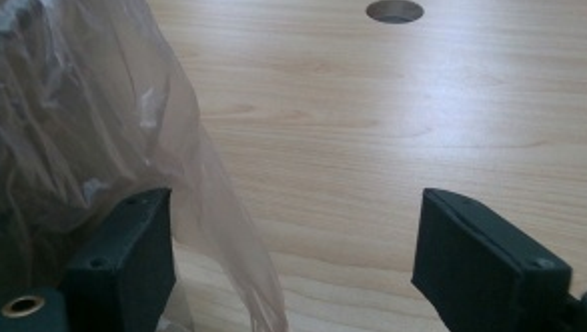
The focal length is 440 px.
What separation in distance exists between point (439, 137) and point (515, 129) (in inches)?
1.91

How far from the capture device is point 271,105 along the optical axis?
0.309 m

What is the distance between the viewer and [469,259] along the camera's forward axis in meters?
0.082

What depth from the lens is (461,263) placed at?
0.277ft

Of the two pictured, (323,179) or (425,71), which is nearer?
(323,179)

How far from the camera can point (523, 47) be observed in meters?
0.354

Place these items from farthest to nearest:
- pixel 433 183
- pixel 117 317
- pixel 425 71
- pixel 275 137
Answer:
pixel 425 71 > pixel 275 137 > pixel 433 183 > pixel 117 317

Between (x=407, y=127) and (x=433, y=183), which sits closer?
(x=433, y=183)

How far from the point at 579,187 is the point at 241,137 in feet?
0.641

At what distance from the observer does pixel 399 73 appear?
0.334 meters

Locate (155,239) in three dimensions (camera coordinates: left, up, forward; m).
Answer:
(0.028, -0.015, 0.084)

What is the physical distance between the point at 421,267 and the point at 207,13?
37.4 centimetres

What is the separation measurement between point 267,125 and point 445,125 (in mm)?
115

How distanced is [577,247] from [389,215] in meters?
0.089

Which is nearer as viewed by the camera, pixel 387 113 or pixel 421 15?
pixel 387 113

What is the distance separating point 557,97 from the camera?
12.08 inches

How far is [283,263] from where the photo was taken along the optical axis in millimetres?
214

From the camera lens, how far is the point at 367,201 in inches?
9.57

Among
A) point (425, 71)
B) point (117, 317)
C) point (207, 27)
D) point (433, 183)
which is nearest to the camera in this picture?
point (117, 317)

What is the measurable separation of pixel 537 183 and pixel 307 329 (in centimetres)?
15.5

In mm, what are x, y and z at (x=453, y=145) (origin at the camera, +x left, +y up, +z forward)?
(-97, 12, 275)

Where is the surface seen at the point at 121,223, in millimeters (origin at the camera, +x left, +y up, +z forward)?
(33, -11, 81)

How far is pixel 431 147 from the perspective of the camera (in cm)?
27.4
